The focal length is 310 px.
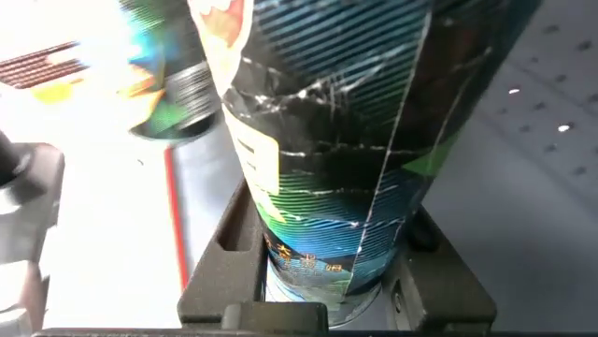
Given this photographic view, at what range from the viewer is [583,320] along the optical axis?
176mm
